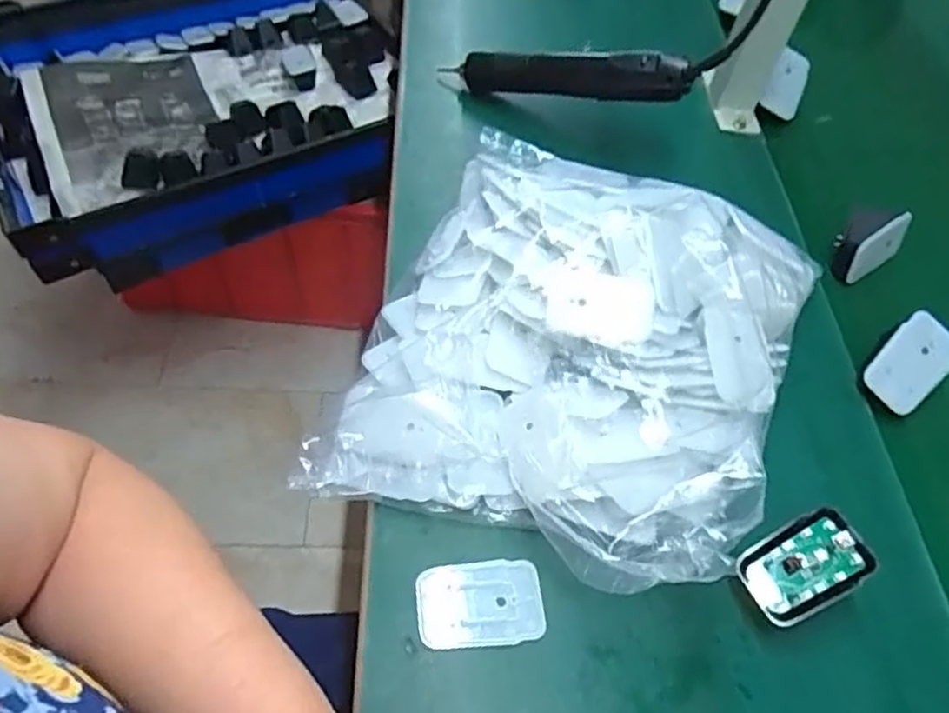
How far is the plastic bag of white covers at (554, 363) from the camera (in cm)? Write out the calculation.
Opposite edges: (360, 359), (765, 494)
Physical span: about 28.4 cm
Apparent span = sqrt((765 - 360)^2 + (494 - 359)^2) = 427 px
Focal length: about 690 px
Depth = focal length * physical span / apparent span = 690 * 28.4 / 427 = 45.9 cm
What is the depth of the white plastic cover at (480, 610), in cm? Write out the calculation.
Opposite edges: (415, 604), (543, 604)
Physical span: about 7.2 cm
Apparent span = 543 - 415 = 128 px
Depth = focal length * physical span / apparent span = 690 * 7.2 / 128 = 38.8 cm
